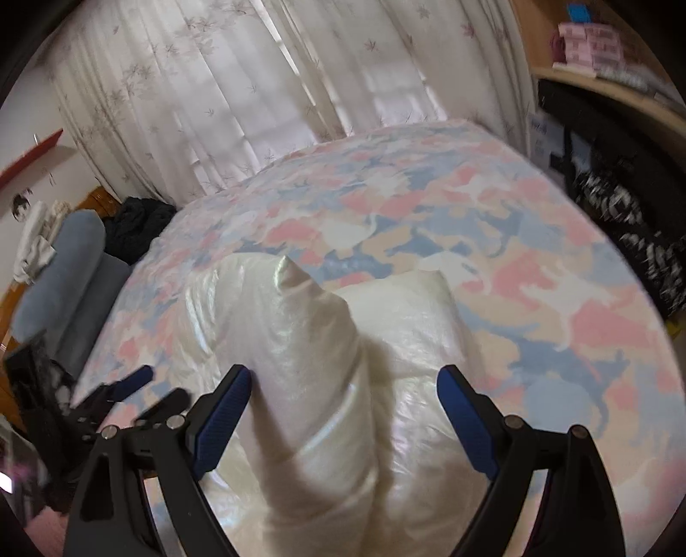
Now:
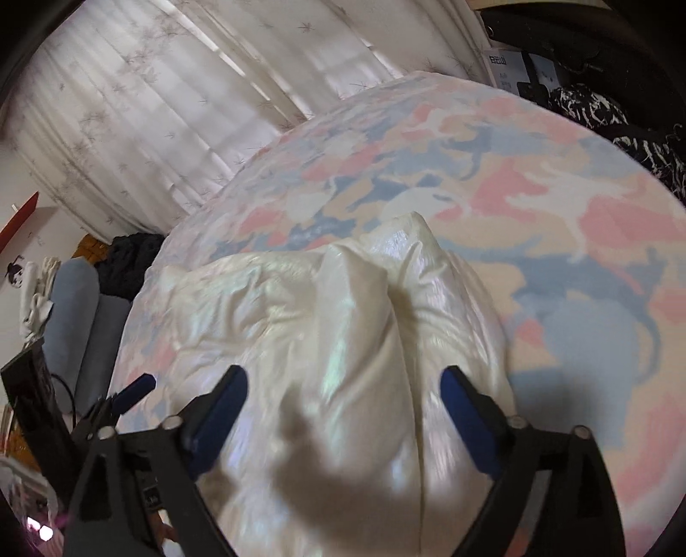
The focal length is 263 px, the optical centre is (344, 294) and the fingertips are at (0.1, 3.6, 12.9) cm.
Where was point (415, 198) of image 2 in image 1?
[447, 261]
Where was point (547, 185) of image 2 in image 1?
[555, 282]
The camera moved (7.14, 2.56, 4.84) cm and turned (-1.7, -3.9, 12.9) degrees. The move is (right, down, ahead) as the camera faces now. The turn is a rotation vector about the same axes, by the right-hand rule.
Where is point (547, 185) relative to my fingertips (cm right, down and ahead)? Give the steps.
Match in image 1: (555, 282)
Lens distortion: too large to triangulate
Depth by eye ~ 19.4 cm
Right of the camera ~ 21.0 cm
Down from the camera ~ -11.3 cm
Offset = (right, down, depth) - fingertips = (21.0, -11.3, 19.4) - (0.1, 3.6, 12.9) = (20.9, -14.9, 6.5) cm
If I closed now, would that point be between the fingertips? no
